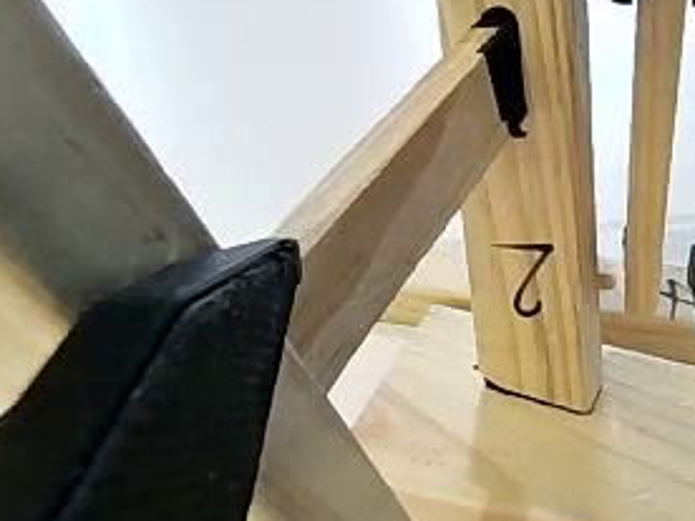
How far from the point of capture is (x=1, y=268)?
0.279ft

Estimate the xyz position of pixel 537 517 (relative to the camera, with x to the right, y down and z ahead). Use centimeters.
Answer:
(5.2, 7.1, 21.1)

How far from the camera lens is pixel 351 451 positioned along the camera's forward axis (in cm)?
12.6

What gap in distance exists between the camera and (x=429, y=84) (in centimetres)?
16.0

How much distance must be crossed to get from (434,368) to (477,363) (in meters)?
0.015

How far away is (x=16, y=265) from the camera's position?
8.5 cm

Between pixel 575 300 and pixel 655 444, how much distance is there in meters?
0.052

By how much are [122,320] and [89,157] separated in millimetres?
22

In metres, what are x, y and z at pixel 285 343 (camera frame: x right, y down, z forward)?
(-0.007, 0.009, 0.093)

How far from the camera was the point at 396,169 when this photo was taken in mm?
144

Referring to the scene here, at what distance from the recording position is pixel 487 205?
0.690ft

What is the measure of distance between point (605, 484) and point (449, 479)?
1.76 inches

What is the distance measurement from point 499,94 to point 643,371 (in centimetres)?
12.0

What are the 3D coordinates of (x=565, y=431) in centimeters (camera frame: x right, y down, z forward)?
(6.6, 5.3, 23.0)

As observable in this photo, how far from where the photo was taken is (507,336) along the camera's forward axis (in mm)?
233

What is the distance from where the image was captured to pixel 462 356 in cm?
25.8

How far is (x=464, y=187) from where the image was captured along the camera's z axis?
0.550ft
